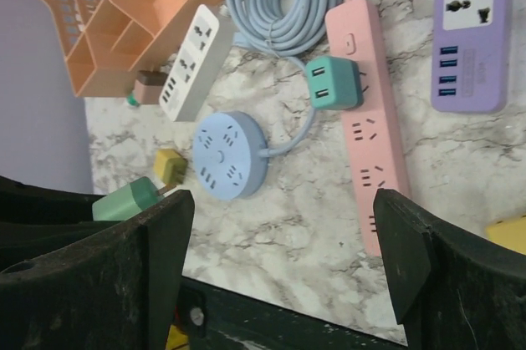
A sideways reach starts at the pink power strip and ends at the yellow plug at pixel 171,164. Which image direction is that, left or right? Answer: left
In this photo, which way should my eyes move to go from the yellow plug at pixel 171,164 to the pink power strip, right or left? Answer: right
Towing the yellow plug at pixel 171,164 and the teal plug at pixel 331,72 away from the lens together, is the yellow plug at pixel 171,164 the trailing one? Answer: no
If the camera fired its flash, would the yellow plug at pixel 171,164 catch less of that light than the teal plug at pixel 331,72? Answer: yes
